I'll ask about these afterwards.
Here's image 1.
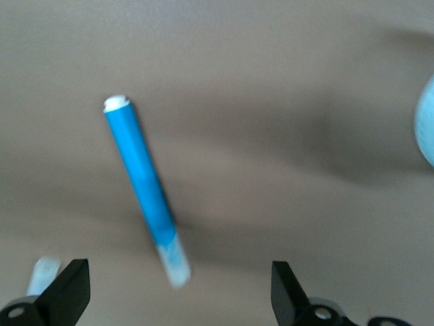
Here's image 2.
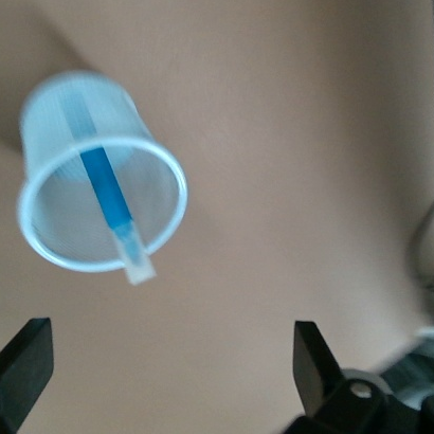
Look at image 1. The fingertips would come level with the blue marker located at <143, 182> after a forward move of 33 millimeters.
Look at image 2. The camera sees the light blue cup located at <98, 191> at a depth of 235 millimeters.
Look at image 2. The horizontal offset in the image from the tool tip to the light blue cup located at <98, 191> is 49 millimeters left.
